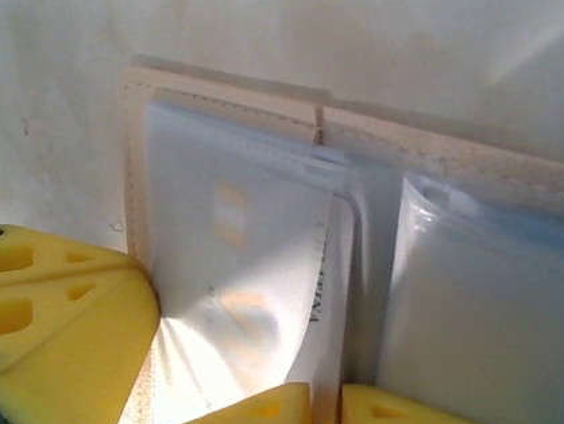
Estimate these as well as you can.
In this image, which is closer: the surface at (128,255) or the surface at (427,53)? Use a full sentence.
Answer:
Depth-wise, of the surface at (128,255) and the surface at (427,53), the nearer is the surface at (427,53).
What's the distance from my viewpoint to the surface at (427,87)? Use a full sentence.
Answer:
Relative to the camera, the surface at (427,87) sits at a depth of 70mm.
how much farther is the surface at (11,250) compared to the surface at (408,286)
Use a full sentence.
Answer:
Along the optical axis, the surface at (11,250) is offset behind the surface at (408,286) by 45mm.
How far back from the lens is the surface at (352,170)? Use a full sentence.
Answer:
The surface at (352,170) lies at roughly 82mm from the camera.
